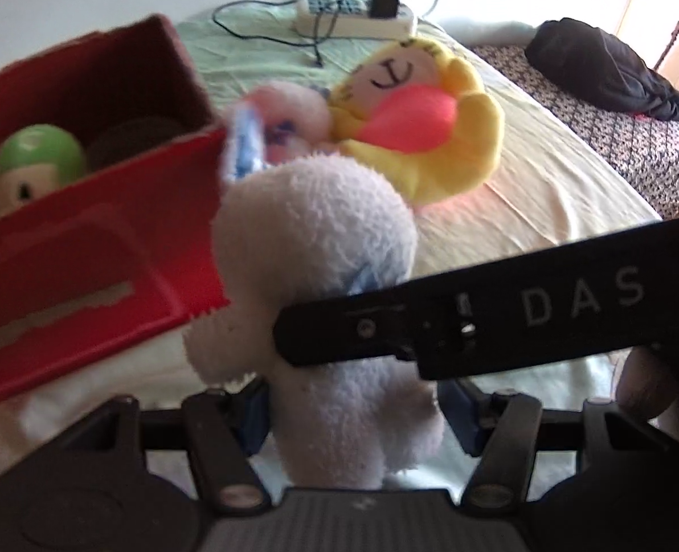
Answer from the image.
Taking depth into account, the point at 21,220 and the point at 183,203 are 3.0 in apart.
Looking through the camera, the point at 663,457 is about 2.3 in away.
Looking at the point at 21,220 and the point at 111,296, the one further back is the point at 111,296.
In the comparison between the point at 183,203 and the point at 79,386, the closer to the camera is the point at 183,203.
